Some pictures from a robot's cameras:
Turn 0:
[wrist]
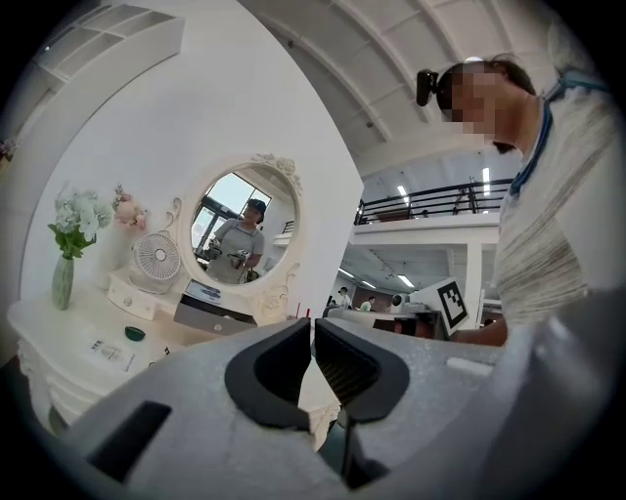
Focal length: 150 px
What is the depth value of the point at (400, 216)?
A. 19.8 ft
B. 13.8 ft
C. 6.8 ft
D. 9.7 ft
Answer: D. 9.7 ft
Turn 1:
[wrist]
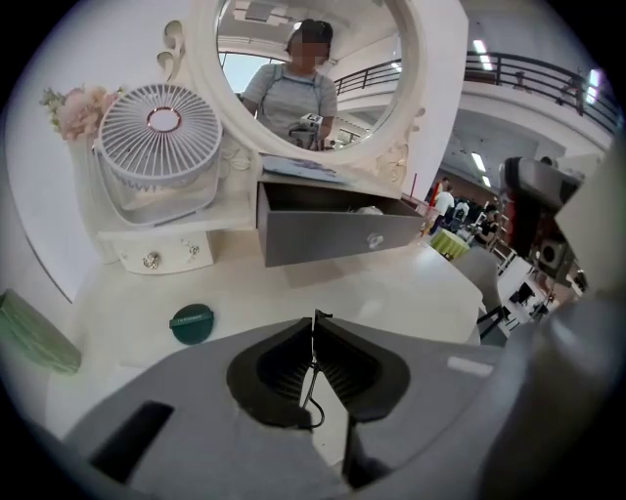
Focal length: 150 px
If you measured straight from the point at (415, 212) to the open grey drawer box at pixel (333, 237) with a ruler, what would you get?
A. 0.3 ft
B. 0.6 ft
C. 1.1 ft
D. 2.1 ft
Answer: B. 0.6 ft
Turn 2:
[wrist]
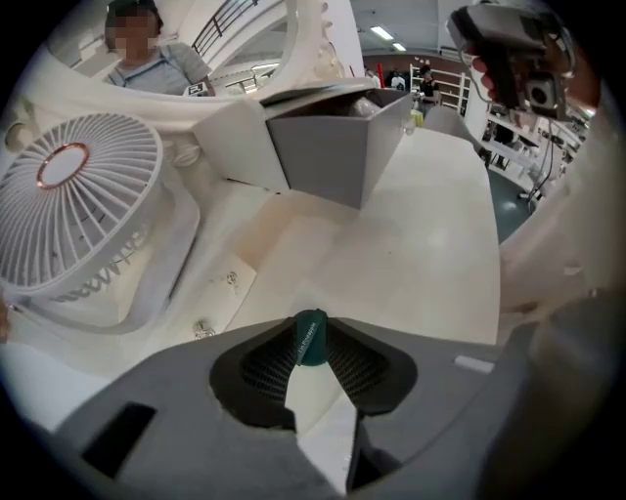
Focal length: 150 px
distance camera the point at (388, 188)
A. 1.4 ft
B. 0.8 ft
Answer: B. 0.8 ft
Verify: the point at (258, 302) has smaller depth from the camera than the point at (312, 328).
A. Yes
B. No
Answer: B. No
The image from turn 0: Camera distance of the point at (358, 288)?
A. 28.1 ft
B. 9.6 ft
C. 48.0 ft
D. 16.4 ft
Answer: D. 16.4 ft
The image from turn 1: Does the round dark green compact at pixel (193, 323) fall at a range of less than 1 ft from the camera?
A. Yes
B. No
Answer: A. Yes
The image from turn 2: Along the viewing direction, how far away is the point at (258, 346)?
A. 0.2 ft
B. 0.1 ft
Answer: A. 0.2 ft
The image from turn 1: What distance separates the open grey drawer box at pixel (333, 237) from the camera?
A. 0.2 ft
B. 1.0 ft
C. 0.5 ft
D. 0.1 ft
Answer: C. 0.5 ft
